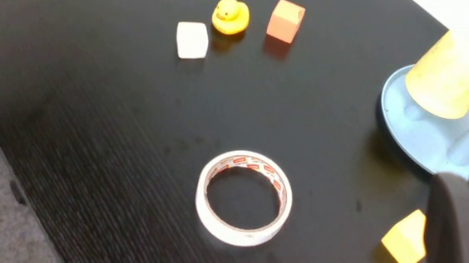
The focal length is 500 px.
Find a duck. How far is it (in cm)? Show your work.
Position in the image: (231, 13)
Opposite edges: (223, 33), (239, 1)
Apparent size = √((239 - 223)² + (33 - 1)²) = 36 px
Real size ≈ 4.5 cm
Distance from the camera = focal length · real size / apparent size = 500 · 4.5 / 36 = 62.5 cm
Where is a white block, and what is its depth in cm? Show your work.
Position in the image: (191, 38)
Opposite edges: (176, 40), (208, 40)
Apparent size = 208 - 176 = 32 px
Real size ≈ 3.7 cm
Distance from the camera = focal length · real size / apparent size = 500 · 3.7 / 32 = 57.8 cm
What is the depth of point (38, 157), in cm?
45.7
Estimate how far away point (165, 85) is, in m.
0.543
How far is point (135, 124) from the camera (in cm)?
50.2
